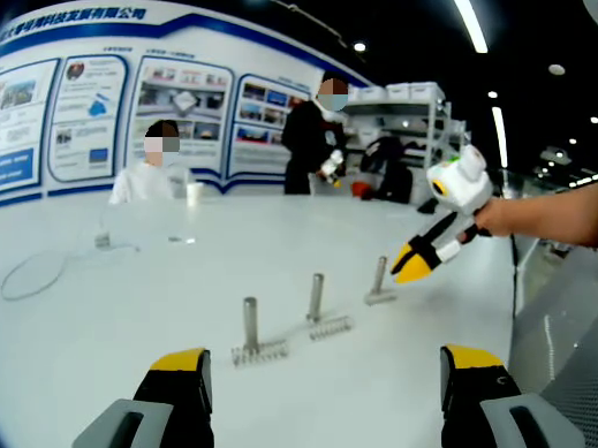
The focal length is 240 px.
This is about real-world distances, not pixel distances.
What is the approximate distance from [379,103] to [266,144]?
1328 millimetres

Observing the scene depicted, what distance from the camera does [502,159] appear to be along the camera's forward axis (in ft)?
10.078

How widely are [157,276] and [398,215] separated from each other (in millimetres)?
1053

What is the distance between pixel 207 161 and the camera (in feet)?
7.106

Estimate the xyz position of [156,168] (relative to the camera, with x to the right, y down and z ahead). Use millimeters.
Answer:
(-801, -313, 1175)

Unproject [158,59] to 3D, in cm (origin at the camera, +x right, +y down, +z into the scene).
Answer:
(-125.8, -143.7, 150.6)

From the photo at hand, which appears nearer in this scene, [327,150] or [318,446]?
[318,446]

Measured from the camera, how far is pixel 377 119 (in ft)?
10.103

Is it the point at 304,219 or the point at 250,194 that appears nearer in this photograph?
the point at 304,219

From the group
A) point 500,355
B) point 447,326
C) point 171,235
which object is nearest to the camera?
point 500,355

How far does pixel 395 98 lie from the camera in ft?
7.493

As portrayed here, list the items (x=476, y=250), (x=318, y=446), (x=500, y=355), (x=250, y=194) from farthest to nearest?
(x=250, y=194), (x=476, y=250), (x=500, y=355), (x=318, y=446)

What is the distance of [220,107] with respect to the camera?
207.2 centimetres

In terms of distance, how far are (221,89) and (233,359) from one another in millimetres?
2408

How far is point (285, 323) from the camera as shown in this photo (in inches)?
10.31

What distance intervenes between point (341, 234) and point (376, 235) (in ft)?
0.364

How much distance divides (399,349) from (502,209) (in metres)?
0.228

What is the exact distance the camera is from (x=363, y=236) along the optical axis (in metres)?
0.662

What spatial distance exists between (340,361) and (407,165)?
2.728 m

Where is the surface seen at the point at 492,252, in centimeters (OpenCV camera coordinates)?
(63.8, 8.8, 62.1)

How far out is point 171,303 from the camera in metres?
0.266

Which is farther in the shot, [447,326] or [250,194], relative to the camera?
[250,194]

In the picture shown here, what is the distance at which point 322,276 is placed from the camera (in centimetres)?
25.9
